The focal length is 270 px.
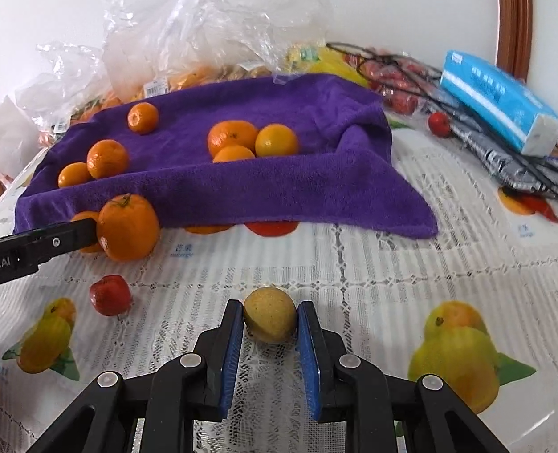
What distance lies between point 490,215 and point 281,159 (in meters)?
0.157

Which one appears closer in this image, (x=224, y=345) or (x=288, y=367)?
(x=224, y=345)

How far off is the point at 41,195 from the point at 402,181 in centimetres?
28.8

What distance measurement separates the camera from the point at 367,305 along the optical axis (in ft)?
0.419

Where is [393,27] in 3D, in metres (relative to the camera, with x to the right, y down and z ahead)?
(0.207, -0.360, 0.365)

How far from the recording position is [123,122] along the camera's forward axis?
0.320 metres

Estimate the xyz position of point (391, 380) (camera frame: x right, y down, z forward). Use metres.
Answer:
(0.035, 0.047, 0.070)

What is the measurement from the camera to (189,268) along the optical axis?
0.155 meters

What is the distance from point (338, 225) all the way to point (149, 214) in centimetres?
11.8

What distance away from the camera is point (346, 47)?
0.381 metres

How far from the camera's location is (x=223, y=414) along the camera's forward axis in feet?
0.206

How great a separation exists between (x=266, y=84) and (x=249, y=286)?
0.257 meters

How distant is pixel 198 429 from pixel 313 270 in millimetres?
99

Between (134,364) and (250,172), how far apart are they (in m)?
0.125

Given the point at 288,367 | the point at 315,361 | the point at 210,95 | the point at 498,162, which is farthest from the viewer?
the point at 210,95

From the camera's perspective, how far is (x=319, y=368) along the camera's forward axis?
74 mm

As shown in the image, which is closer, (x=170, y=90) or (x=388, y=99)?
(x=388, y=99)

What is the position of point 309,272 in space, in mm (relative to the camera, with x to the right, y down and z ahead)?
(16, 25, 146)

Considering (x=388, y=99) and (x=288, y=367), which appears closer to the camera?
(x=288, y=367)

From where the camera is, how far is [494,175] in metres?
0.182

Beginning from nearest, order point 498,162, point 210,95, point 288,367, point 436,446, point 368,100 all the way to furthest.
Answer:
point 436,446 → point 288,367 → point 498,162 → point 368,100 → point 210,95

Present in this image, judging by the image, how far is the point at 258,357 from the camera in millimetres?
115

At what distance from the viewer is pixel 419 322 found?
117 millimetres
